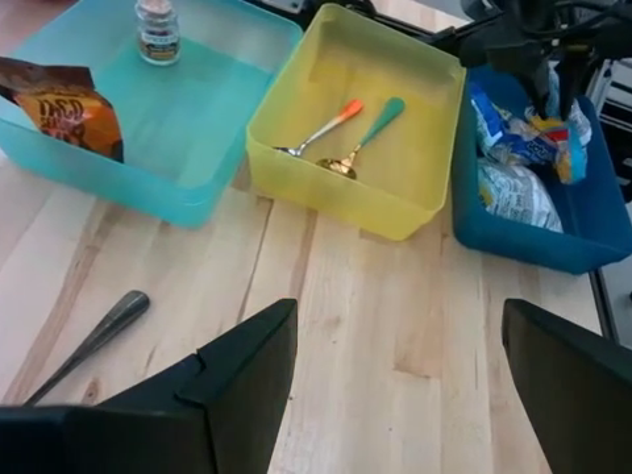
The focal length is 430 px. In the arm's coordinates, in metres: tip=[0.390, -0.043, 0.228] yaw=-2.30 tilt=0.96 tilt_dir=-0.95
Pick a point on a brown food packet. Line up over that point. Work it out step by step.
Brown food packet: pixel (52, 91)
Spot straight below the gripper: (279, 443)
Offset right in the picture ≈ -0.193 m
Offset up in the picture ≈ 0.203 m
Picture right, in the arm's axes = (cos(yaw), sin(yaw)) = (cos(-2.30), sin(-2.30)) = (-0.666, -0.746)
Picture up, in the arm's axes = (-sin(yaw), cos(yaw)) = (0.746, -0.666)
Move = offset right × picture right + offset up × picture up = -0.193 × (-0.666, -0.746) + 0.203 × (0.746, -0.666) = (0.280, 0.009) m
Target = tip + move = (0.390, -0.043) + (0.280, 0.009) = (0.670, -0.034) m
Distance to move = √(0.280² + 0.009²) = 0.280 m
Already lined up (within 0.02 m)? 0.280 ≥ 0.02, so no
